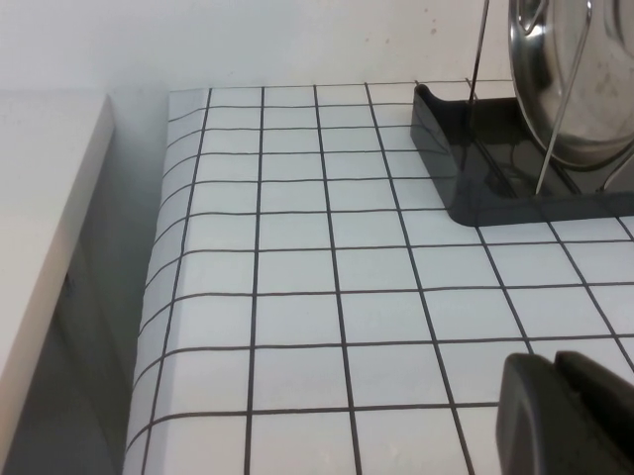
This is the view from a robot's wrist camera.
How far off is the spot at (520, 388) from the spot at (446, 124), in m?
It's about 0.458m.

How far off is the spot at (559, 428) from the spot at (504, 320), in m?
It's about 0.283m.

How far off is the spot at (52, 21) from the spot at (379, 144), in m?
It's about 0.305m.

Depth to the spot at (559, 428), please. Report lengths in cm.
8.2cm.

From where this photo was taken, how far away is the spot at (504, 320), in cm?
It's roughly 35.3cm from the lens.

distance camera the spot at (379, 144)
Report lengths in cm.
Its depth is about 50.3cm.

